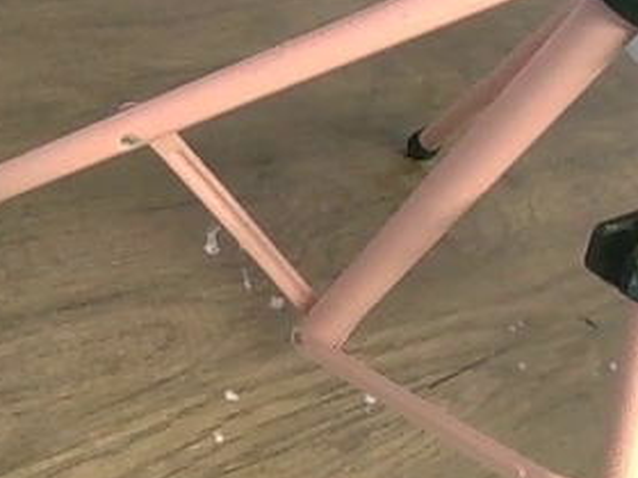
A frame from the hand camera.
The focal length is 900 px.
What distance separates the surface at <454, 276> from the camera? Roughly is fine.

That's 536 millimetres.

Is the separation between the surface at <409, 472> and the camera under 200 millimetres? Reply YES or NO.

NO.

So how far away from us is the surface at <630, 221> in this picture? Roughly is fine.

I'd say 281 millimetres.

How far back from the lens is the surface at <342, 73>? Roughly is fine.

That's 605 millimetres.

